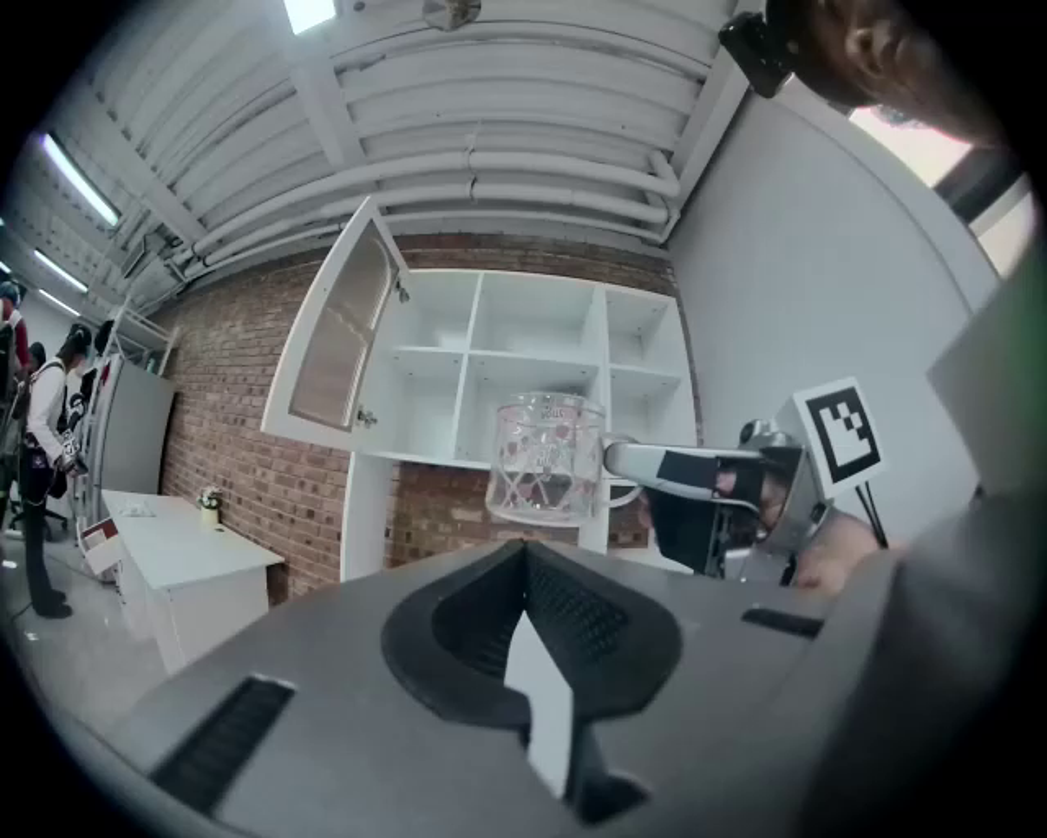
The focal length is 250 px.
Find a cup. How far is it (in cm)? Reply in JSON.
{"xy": [547, 459], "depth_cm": 15.8}
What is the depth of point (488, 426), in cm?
89.2
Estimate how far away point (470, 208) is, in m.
1.082
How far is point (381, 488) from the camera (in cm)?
77.4
